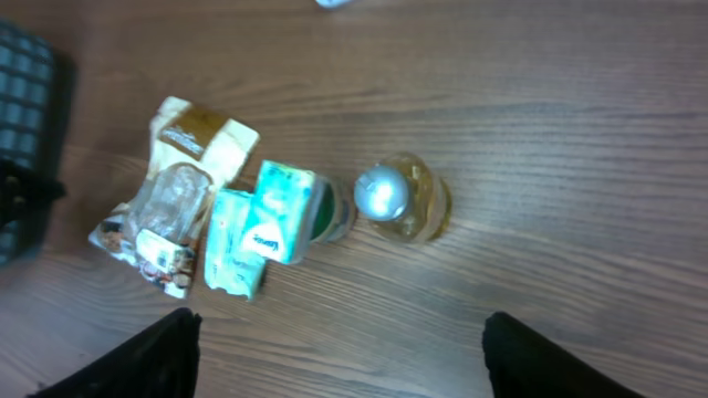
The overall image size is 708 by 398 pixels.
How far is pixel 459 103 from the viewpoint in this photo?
34.9 centimetres

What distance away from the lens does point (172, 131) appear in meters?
0.44

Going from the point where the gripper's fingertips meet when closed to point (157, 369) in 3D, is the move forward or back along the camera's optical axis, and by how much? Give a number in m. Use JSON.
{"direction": "back", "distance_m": 0.020}

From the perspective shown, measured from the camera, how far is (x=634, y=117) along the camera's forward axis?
29.6 cm

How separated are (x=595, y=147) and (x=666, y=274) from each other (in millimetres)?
113

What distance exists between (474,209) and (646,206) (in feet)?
0.44

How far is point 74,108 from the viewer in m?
0.57

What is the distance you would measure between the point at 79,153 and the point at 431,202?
57.2cm

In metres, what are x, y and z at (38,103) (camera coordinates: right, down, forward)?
(-0.455, -0.136, 0.516)

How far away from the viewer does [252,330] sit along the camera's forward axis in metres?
0.41

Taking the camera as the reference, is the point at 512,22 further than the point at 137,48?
No

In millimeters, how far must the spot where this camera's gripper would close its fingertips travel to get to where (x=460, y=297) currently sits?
265

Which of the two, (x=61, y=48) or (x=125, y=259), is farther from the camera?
(x=61, y=48)

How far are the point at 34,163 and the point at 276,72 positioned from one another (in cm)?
40.2

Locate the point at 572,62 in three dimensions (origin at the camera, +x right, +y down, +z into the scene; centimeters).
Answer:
(19.7, -12.0, 31.6)

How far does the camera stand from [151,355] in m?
0.07

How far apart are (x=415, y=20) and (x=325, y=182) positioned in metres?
0.21

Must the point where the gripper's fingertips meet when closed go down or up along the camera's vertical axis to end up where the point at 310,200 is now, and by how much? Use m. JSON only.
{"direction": "up", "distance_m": 0.032}

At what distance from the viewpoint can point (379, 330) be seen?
356 mm

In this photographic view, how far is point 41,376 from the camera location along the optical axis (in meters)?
0.53

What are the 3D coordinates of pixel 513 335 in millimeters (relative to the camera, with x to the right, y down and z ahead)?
(36, 31, 79)

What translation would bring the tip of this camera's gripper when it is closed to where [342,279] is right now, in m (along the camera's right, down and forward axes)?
(-0.008, 0.051, 0.281)

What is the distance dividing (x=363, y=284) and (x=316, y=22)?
30.2 centimetres

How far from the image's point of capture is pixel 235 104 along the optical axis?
1.474 ft

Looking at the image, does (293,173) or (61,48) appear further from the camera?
(61,48)

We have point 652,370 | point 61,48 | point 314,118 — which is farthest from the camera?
point 61,48

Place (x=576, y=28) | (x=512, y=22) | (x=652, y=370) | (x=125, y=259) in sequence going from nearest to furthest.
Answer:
(x=652, y=370), (x=576, y=28), (x=512, y=22), (x=125, y=259)
